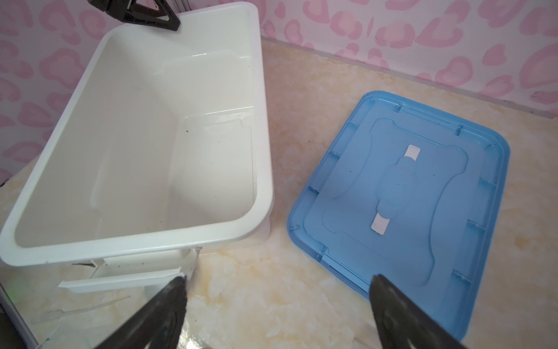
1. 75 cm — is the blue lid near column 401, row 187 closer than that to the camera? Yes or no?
yes
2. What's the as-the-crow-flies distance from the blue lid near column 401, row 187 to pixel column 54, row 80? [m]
Estimated: 0.807 m.
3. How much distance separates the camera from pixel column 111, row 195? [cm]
Pixel column 111, row 195 sits about 26.3 cm away.
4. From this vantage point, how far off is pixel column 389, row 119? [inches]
14.7 in from the camera.
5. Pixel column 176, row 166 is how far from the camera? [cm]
38.3 cm.
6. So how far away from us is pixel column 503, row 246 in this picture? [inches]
That's 10.7 in.
